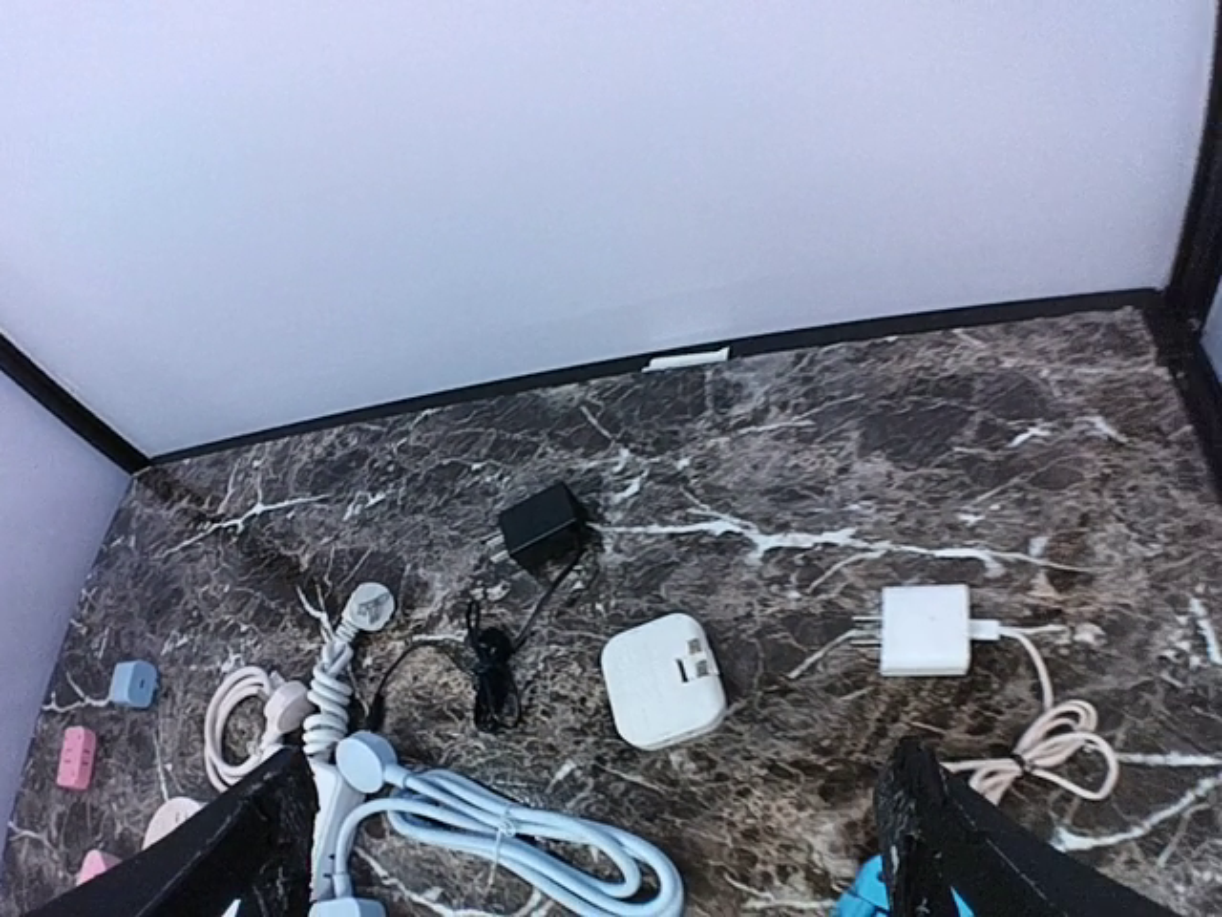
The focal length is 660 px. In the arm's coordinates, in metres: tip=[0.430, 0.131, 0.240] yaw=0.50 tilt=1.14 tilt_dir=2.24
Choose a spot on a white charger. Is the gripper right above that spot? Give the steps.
White charger: pixel (665, 684)
Where the gripper would land: (773, 849)
Offset right in the image: about -0.045 m
Offset up in the image: about 0.088 m
Image right, in the arm's axes = (cos(yaw), sin(yaw)) = (cos(0.50), sin(0.50)) = (0.878, 0.479)
Image up, in the arm's axes = (-sin(yaw), cos(yaw)) = (-0.479, 0.878)
Move = offset right * image right + offset up * image up = -0.045 * (0.878, 0.479) + 0.088 * (-0.479, 0.878) = (-0.082, 0.056) m
New position = tip + move = (0.430, 0.131) + (-0.082, 0.056) = (0.348, 0.187) m
Length of the move = sqrt((-0.082)^2 + 0.056^2) = 0.099 m
Lined up (within 0.02 m)? 0.099 >= 0.02, so no
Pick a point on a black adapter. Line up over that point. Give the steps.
Black adapter: pixel (543, 522)
Where the gripper would land: (773, 849)
Offset right in the image: about -0.113 m
Offset up in the image: about 0.197 m
Image right, in the arm's axes = (cos(yaw), sin(yaw)) = (cos(0.50), sin(0.50)) = (0.878, 0.479)
Image up, in the arm's axes = (-sin(yaw), cos(yaw)) = (-0.479, 0.878)
Move = offset right * image right + offset up * image up = -0.113 * (0.878, 0.479) + 0.197 * (-0.479, 0.878) = (-0.194, 0.119) m
New position = tip + move = (0.430, 0.131) + (-0.194, 0.119) = (0.236, 0.250) m
Length of the move = sqrt((-0.194)^2 + 0.119^2) = 0.228 m
Lined up already (within 0.02 m)? 0.228 >= 0.02, so no
